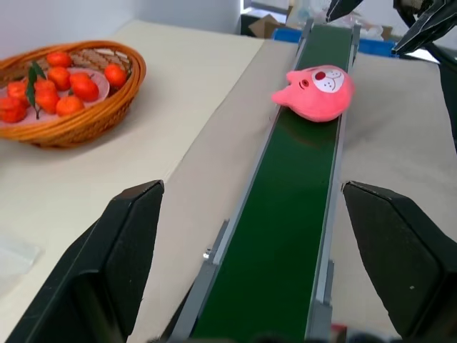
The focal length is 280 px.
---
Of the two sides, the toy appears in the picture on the right.
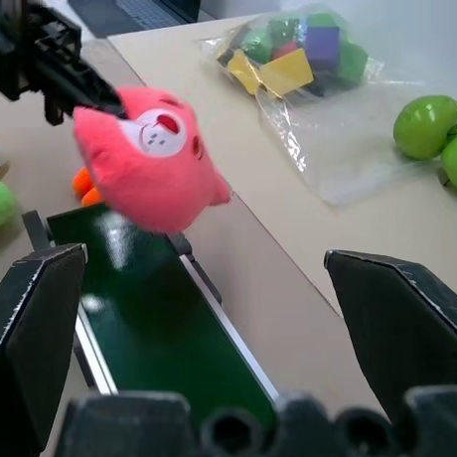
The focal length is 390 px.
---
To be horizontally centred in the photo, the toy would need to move right.
